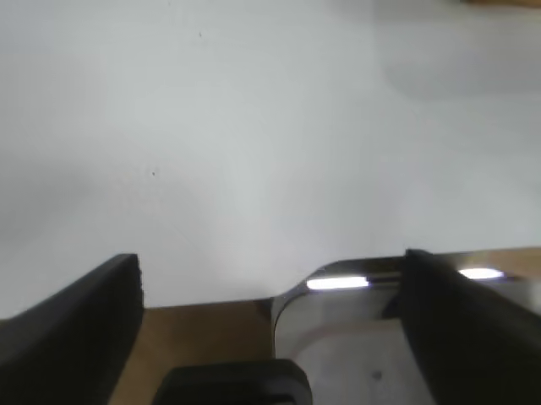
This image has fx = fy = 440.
lens-to-spot at (249, 71) distance	11.4 inches
the spot at (56, 32) ↔ the spot at (249, 71) distance	4.9 inches
the spot at (56, 32) camera distance	11.0 inches
the spot at (267, 213) observed depth	11.5 inches
closer to viewer the spot at (118, 347) vs the spot at (319, 80)	The spot at (118, 347)
range to the spot at (520, 243)	12.0 inches
distance from camera to the spot at (226, 349)	11.4 inches
the spot at (226, 349)–the spot at (267, 213) distance	3.7 inches
